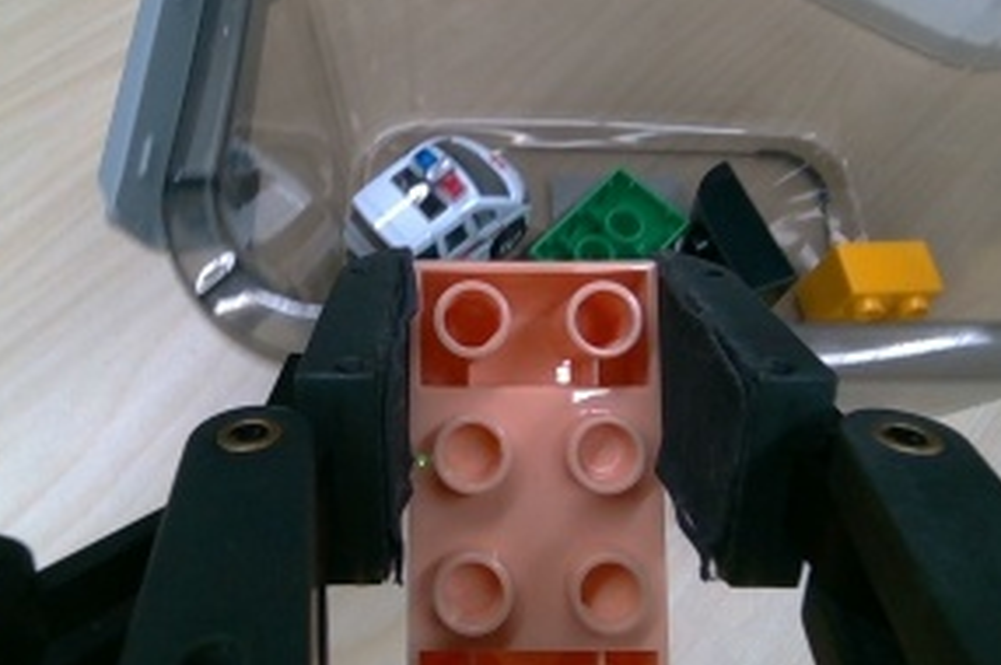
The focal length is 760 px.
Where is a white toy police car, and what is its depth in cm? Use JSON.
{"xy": [442, 208], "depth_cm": 24.2}
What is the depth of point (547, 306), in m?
0.107
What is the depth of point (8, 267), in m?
0.273
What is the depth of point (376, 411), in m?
0.076
